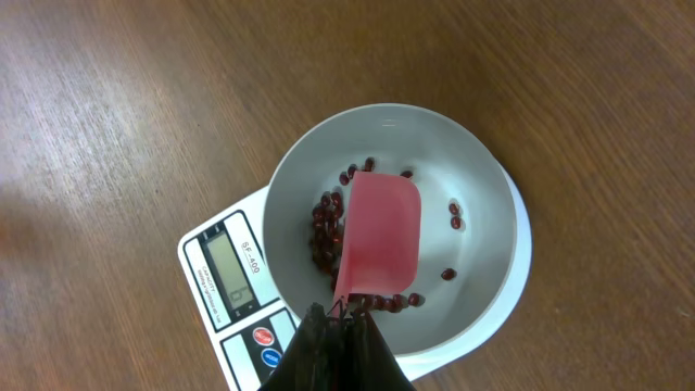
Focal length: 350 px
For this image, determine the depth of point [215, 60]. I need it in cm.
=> about 29.8 centimeters
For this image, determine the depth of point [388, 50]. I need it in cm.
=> about 27.6 centimeters
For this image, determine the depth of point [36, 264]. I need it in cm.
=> about 28.8 centimeters
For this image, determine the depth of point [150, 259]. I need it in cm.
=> about 27.4 centimeters
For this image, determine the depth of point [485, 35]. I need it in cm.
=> about 26.7 centimeters
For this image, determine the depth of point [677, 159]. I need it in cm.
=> about 23.1 centimeters
